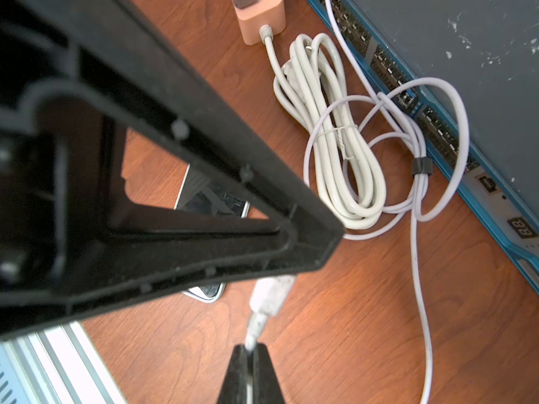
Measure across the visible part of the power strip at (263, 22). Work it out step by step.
Real size ~ 5.1 cm
Edges: (238, 22), (286, 22)
Size in pixels = 286 - 238 = 48 px
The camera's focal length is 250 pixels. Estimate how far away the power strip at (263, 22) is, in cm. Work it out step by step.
Depth = focal length * real size / size in pixels = 250 * 5.1 / 48 = 26.6 cm
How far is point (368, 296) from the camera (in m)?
0.217
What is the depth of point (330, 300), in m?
0.223
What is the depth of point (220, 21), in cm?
29.9
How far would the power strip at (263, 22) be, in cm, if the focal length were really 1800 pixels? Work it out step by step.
Depth = focal length * real size / size in pixels = 1800 * 5.1 / 48 = 191.2 cm
